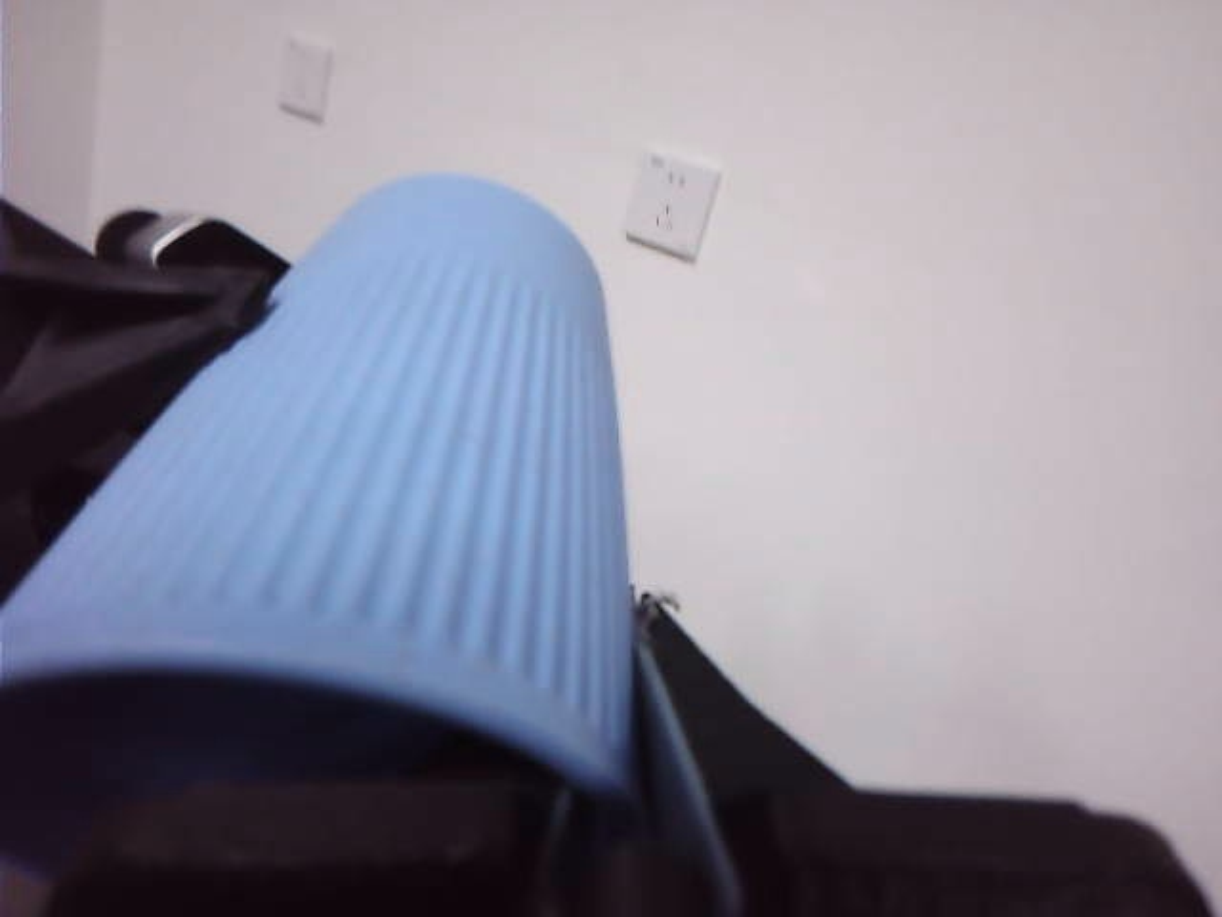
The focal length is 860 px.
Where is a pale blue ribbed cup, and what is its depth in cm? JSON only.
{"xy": [354, 553], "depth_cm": 8.3}
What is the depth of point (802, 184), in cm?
75.9
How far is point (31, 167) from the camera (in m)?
1.17
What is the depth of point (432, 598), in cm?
8.3
